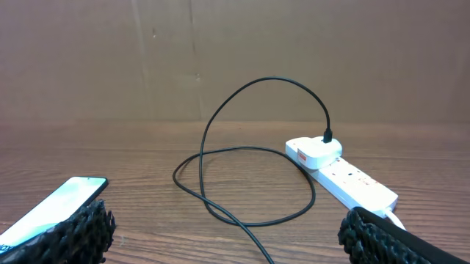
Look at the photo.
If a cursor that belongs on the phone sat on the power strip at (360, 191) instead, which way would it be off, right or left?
right

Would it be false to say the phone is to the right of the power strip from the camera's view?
yes

